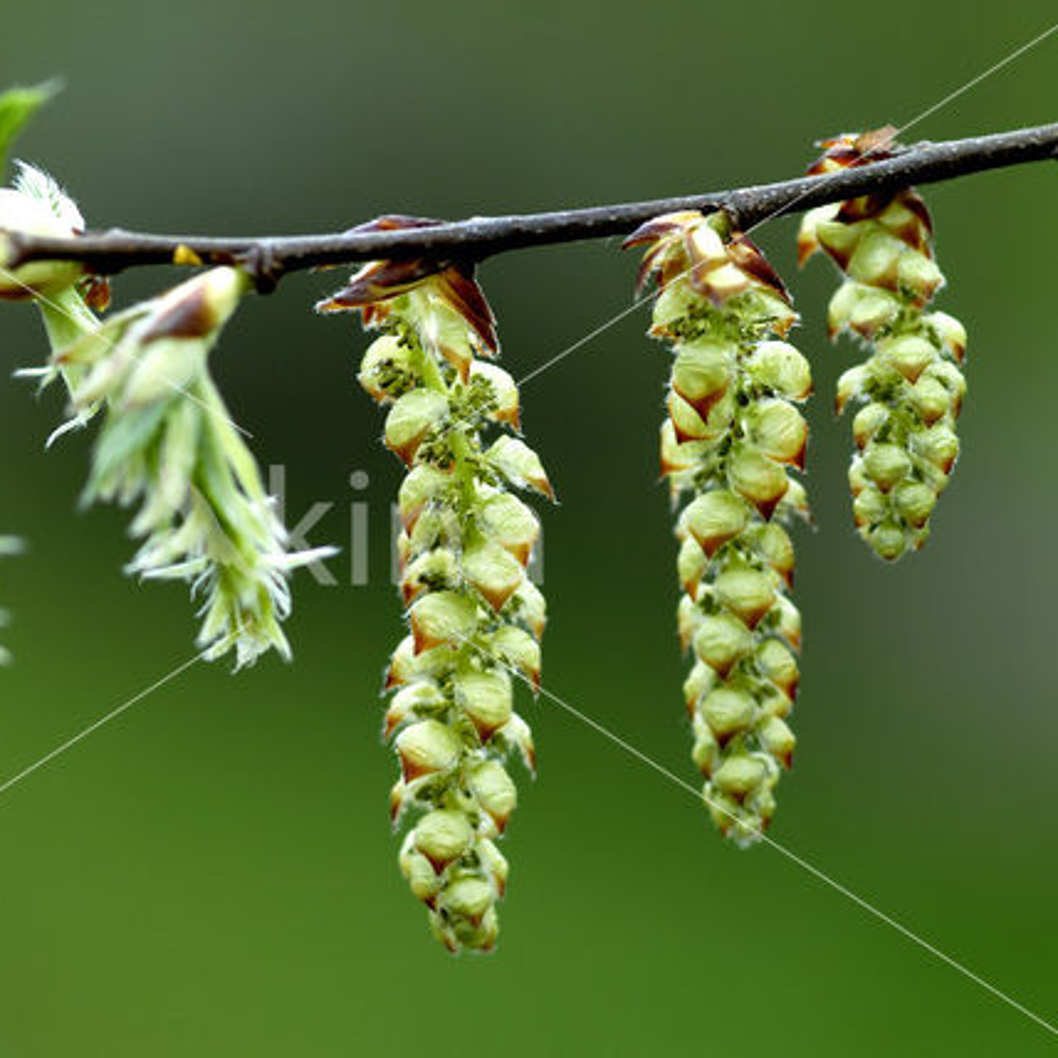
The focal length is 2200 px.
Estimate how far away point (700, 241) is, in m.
0.131
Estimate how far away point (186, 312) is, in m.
0.119
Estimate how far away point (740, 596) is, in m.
0.134
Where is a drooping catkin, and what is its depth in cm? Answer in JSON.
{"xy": [453, 584], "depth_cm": 13.1}
